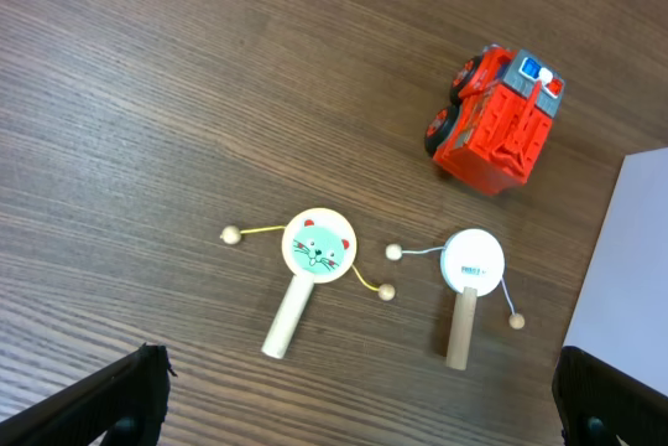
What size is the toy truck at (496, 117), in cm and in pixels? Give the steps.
True size ≈ 8.6 cm
Edge pixels: (463, 181), (530, 53)
Size in the image = sqrt((530 - 463)^2 + (181 - 53)^2) = 144 px
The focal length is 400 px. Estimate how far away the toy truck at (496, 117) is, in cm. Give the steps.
Distance from the camera = focal length * true size / size in the image = 400 * 8.6 / 144 = 23.9 cm
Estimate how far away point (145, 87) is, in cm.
25.3
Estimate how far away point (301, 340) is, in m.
0.273
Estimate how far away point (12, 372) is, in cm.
23.3
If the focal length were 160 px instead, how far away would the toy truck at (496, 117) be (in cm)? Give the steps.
Distance from the camera = focal length * true size / size in the image = 160 * 8.6 / 144 = 9.6 cm
